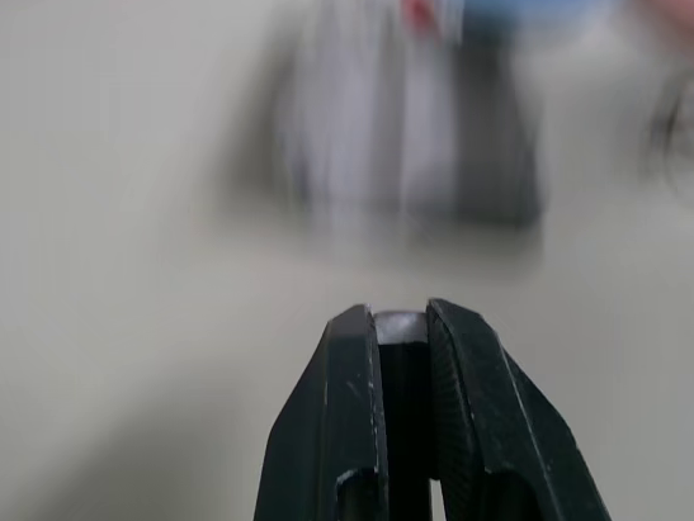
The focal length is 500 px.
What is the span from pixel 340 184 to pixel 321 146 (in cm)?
2.4

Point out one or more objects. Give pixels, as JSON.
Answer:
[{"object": "slim marker", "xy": [406, 488]}]

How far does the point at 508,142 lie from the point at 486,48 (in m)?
0.08

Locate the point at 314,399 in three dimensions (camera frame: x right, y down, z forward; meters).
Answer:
(-0.005, 0.019, 0.068)

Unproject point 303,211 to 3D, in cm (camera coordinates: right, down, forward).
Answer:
(-1.7, -1.9, 19.9)

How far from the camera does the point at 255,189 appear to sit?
20.3cm

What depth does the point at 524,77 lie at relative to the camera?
0.28 meters

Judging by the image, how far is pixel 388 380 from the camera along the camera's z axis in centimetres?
8.3

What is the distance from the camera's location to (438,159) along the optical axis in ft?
0.74

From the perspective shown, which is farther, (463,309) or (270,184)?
(270,184)

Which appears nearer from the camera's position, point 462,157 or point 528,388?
point 528,388

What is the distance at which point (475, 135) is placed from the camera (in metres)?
0.24

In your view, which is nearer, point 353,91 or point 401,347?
point 401,347

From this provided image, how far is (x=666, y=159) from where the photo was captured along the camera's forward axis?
24.9 centimetres

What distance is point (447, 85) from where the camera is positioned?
0.26m

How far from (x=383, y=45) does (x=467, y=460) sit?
26.1cm

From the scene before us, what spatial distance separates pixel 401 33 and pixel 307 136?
0.356 ft

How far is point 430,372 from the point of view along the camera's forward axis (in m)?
0.08
